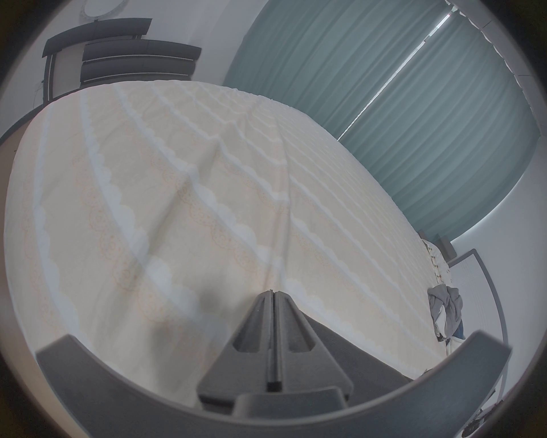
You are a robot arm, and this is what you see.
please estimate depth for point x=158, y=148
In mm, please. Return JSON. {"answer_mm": 140}
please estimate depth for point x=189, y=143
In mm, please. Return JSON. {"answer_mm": 171}
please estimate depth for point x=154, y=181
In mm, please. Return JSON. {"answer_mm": 116}
